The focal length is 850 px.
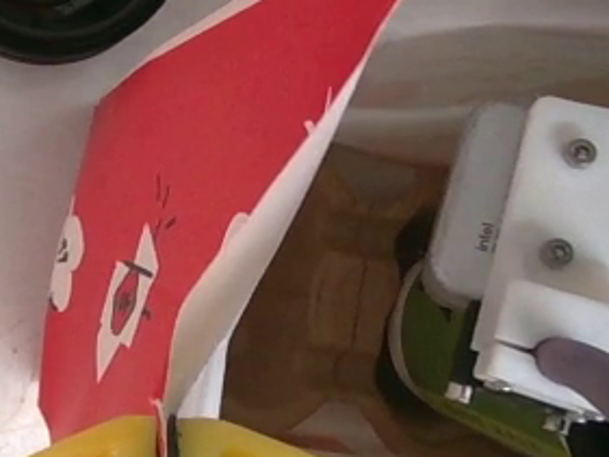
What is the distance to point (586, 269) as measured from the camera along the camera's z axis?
0.163 m

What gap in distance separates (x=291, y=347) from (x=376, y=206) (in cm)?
5.8

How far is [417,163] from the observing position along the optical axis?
0.305 metres

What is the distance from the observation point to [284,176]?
9.5cm

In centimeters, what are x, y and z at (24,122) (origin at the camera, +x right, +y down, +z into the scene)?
(-10.4, -3.9, 30.5)

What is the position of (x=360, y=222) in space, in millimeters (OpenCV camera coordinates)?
(19, -3, 309)

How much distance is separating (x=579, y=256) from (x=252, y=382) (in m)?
0.166

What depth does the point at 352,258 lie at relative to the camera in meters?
0.309

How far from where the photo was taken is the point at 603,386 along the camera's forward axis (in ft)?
0.470

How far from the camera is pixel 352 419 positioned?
1.028ft

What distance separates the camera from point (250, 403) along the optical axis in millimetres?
310

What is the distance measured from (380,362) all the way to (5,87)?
0.168 metres

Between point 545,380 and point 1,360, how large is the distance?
214 millimetres

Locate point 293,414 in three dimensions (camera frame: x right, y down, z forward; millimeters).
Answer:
(-5, 65, 312)

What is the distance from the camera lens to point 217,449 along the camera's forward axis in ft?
0.272

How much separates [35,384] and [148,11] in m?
0.143

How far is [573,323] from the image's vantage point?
158mm
